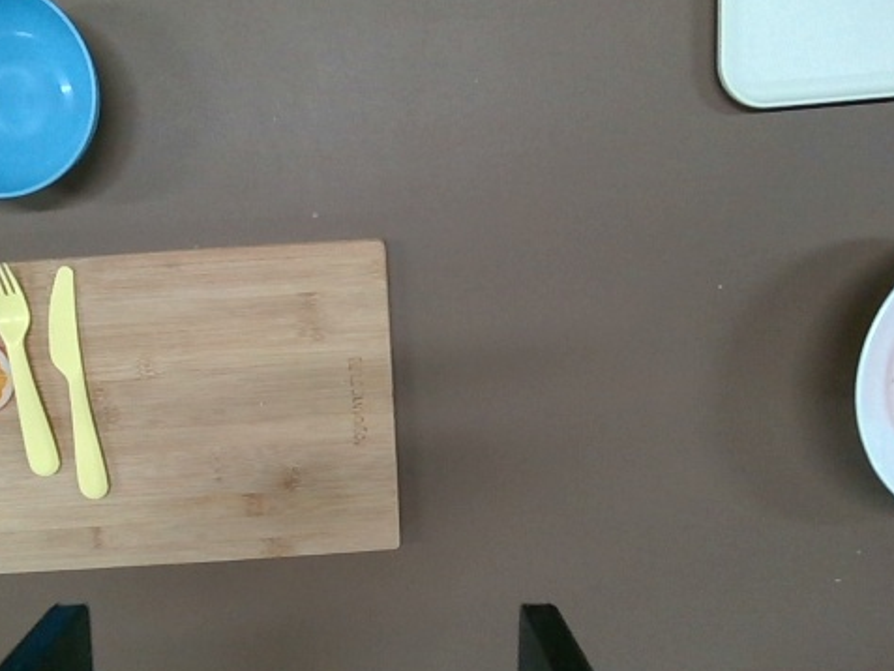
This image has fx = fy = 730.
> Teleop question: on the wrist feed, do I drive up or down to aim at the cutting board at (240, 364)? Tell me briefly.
The answer is up.
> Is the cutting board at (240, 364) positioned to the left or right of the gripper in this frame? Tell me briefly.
Pretty sure it's left.
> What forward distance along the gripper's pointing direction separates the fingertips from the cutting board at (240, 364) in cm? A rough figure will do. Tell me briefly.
37 cm or so.
